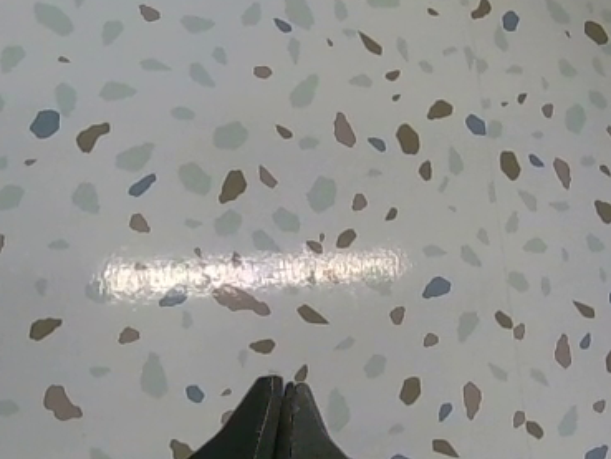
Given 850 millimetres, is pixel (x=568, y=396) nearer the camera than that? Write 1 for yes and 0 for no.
1
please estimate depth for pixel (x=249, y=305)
330 millimetres
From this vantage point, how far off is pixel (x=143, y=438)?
299 millimetres
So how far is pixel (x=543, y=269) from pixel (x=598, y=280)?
43 millimetres
